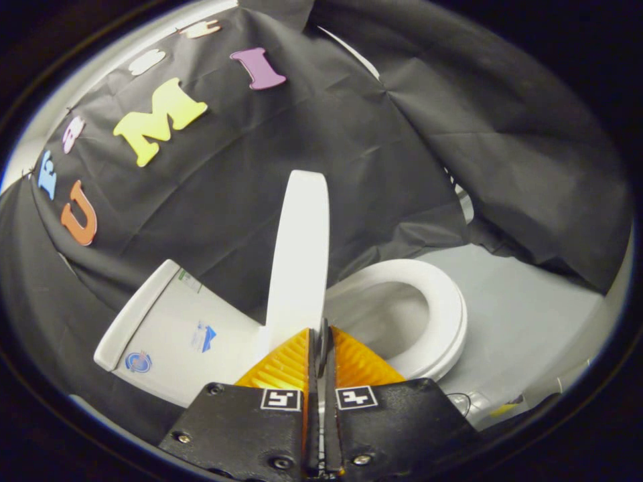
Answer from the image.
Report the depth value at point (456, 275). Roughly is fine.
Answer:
The distance between the lens and point (456, 275) is 780 mm.
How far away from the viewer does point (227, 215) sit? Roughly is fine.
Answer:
In camera coordinates, point (227, 215) has a depth of 874 mm.
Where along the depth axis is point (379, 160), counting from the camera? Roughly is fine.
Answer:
Looking through the camera, point (379, 160) is about 860 mm away.
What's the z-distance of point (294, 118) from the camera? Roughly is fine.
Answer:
From the viewpoint of this photo, point (294, 118) is 759 mm away.
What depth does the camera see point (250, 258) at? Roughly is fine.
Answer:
Relative to the camera, point (250, 258) sits at a depth of 1003 mm.
